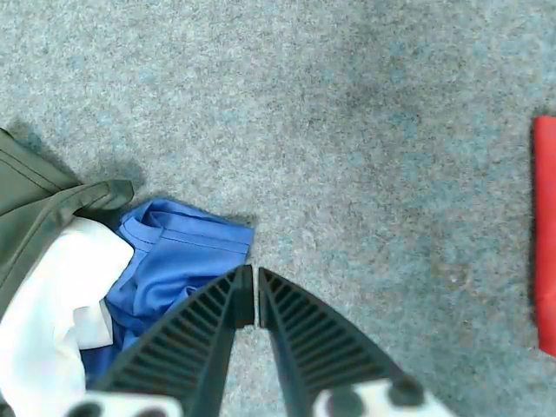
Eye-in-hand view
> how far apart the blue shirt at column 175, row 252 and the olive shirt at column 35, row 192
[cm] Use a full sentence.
The distance from the blue shirt at column 175, row 252 to the olive shirt at column 35, row 192 is 10.7 centimetres.
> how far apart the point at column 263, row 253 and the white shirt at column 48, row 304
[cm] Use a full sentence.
The distance from the point at column 263, row 253 to the white shirt at column 48, row 304 is 13.2 centimetres.
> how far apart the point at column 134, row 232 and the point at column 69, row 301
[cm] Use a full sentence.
The distance from the point at column 134, row 232 to the point at column 69, row 301 is 5.4 centimetres.
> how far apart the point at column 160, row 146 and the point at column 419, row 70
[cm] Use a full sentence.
The distance from the point at column 160, row 146 to the point at column 419, row 70 is 18.1 centimetres.
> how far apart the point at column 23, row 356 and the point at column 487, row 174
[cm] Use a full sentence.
The distance from the point at column 23, row 356 to the point at column 487, row 174 is 29.3 centimetres.
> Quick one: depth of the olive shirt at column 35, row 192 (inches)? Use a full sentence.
From the lens, the olive shirt at column 35, row 192 is about 10.7 inches away.
